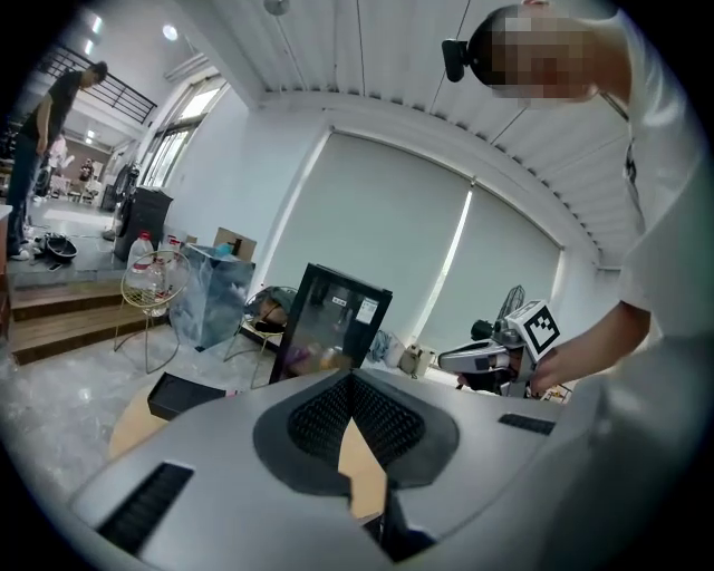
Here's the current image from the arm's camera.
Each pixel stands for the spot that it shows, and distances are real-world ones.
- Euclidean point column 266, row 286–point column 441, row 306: 191 centimetres.
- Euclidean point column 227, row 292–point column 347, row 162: 179 centimetres.
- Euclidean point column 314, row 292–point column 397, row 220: 131 centimetres.
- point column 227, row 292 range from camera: 124 centimetres.
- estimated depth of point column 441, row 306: 166 centimetres.
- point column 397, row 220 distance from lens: 163 centimetres.
